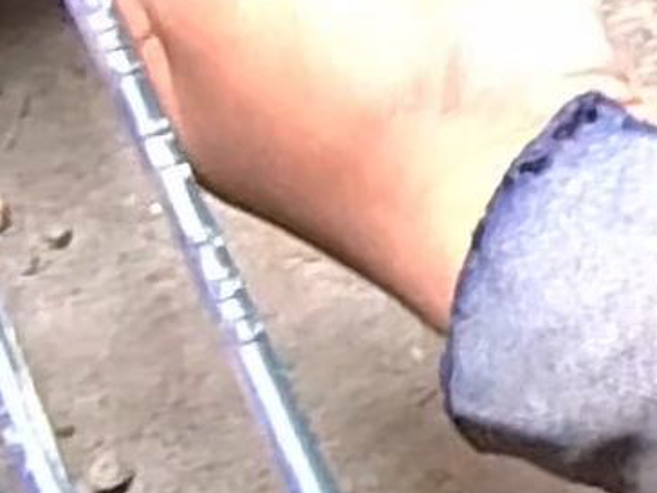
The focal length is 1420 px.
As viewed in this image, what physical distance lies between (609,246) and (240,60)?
67mm

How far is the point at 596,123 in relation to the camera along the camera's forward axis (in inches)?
9.17

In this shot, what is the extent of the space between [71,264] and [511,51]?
0.847ft

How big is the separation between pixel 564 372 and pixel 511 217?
0.085ft

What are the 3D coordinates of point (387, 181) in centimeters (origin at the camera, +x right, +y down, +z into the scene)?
(1.0, -1.1, 23.1)

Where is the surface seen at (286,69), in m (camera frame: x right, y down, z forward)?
(-0.007, -0.028, 0.231)

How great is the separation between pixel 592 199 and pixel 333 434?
0.241 meters

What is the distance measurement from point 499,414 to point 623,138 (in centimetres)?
4.9

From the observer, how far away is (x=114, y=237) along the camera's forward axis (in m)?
0.473

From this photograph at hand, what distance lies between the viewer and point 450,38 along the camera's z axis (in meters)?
0.243

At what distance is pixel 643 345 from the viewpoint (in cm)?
21.1

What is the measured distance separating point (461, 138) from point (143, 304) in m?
0.251

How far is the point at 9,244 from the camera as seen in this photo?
0.475 m

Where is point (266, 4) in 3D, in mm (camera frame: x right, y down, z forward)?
(-10, -39, 235)

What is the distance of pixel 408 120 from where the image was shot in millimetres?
229

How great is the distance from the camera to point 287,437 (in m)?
0.241

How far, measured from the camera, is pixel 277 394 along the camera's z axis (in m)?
0.242

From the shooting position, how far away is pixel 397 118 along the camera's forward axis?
228mm
